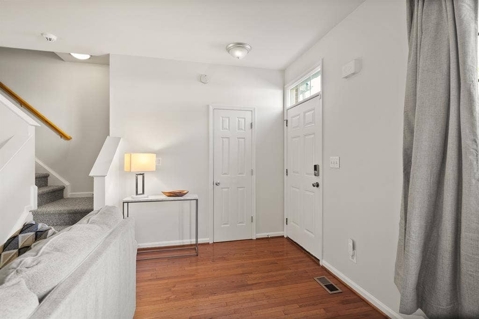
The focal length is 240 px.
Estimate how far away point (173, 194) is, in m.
3.11
